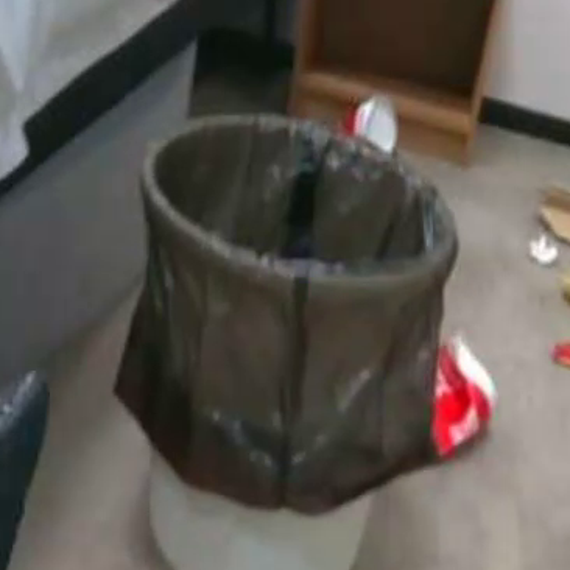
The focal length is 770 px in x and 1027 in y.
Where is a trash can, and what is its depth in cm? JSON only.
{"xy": [276, 372], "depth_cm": 52.6}
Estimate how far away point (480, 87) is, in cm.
150.5
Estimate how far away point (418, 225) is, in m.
0.64
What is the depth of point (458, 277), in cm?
118.4
